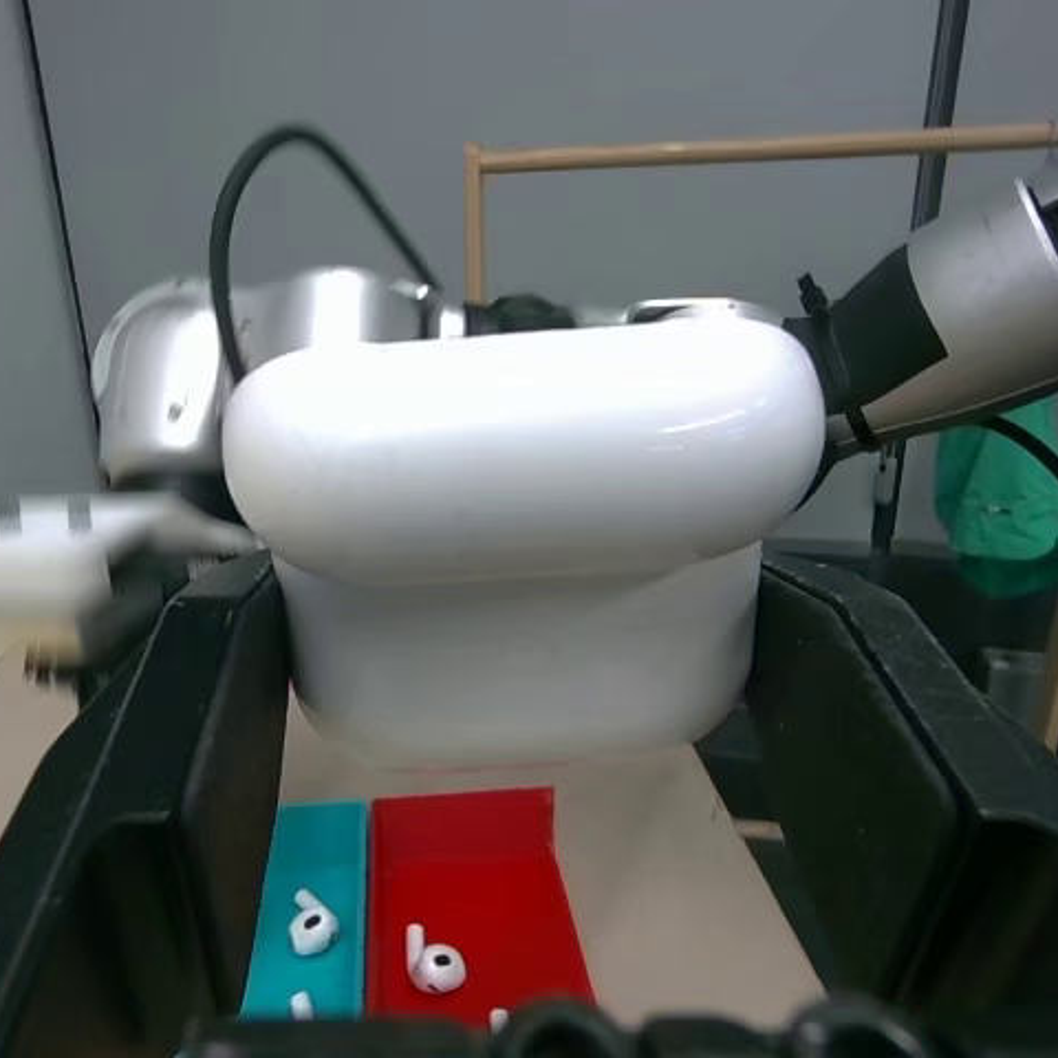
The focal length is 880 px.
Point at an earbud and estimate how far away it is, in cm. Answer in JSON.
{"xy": [435, 964], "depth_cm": 28.8}
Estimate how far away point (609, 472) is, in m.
0.07
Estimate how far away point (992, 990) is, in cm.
6.2
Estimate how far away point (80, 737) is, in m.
0.07
